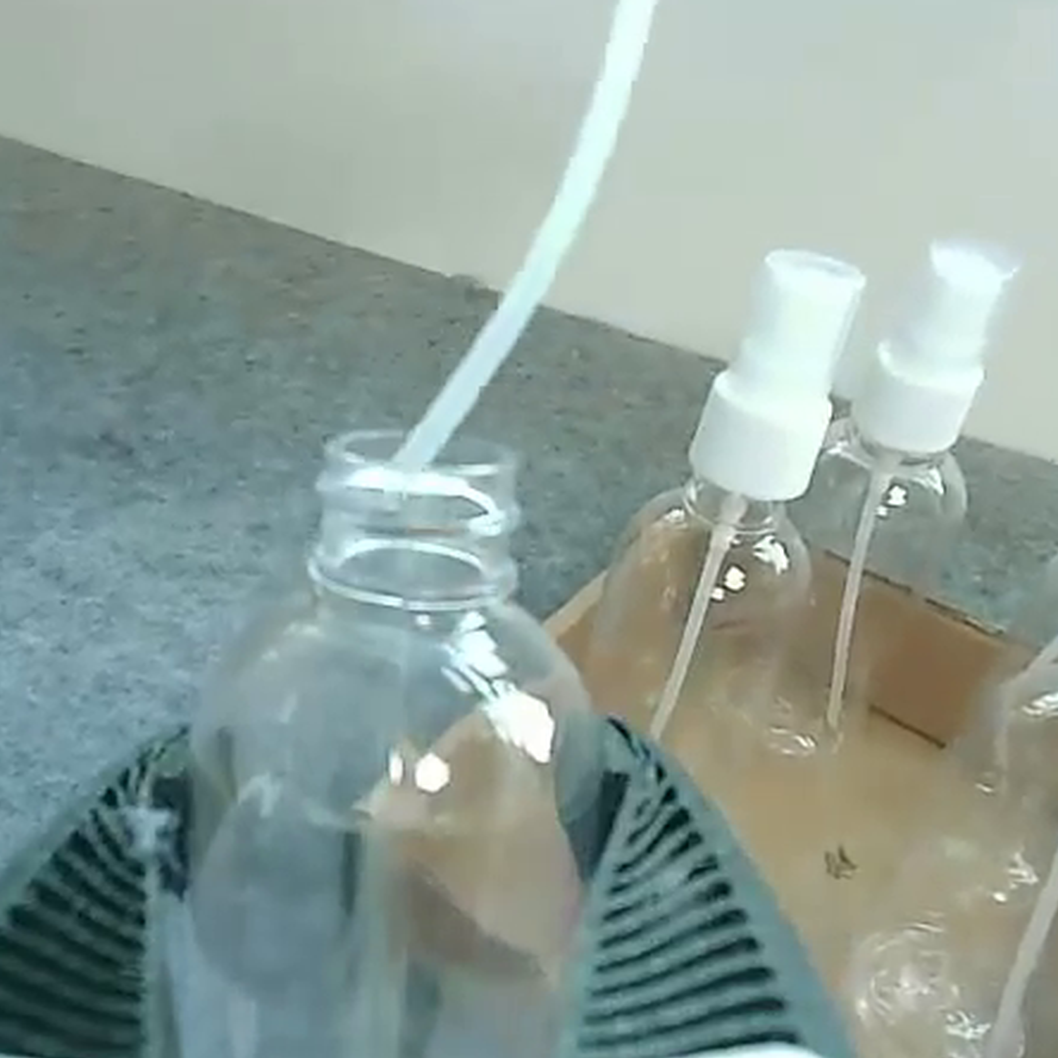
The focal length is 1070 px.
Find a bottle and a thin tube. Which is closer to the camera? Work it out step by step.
Bottle: pixel (399, 739), depth: about 11.0 cm
Thin tube: pixel (732, 503), depth: about 20.5 cm
Comparison: 11.0 < 20.5
Answer: bottle
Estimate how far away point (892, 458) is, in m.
0.235
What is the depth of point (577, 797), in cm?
11.2
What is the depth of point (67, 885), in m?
0.096
